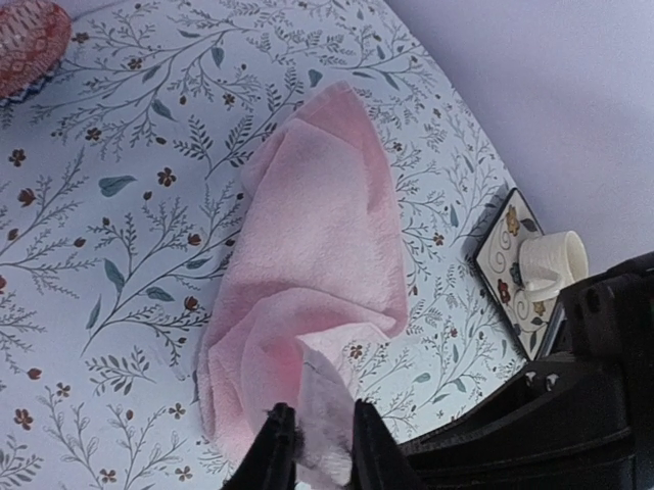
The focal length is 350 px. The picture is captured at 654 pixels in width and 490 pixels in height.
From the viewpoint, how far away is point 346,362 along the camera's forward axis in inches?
12.33

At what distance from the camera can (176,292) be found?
25.9 centimetres

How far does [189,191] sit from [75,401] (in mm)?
199

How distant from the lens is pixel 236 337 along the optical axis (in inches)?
10.46

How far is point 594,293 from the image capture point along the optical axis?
0.275 ft

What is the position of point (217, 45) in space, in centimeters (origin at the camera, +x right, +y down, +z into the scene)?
(-11.8, -21.6, 33.3)

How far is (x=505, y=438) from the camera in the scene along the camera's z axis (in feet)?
0.256

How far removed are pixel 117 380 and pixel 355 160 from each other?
298 millimetres

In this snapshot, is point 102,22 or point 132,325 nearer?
point 132,325

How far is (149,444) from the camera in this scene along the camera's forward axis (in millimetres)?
216

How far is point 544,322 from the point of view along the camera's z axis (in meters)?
0.479

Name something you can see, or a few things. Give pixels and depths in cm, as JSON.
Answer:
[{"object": "towel", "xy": [317, 235], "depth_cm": 31.4}]

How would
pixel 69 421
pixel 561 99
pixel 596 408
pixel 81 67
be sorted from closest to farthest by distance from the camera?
pixel 596 408, pixel 69 421, pixel 81 67, pixel 561 99

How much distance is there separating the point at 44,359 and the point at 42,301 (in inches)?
1.76

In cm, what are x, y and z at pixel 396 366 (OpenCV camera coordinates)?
(7.6, 13.2, 34.1)

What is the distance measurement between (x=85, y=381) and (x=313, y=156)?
0.270 meters

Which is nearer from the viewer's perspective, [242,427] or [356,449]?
[356,449]

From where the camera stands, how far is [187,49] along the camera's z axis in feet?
1.031
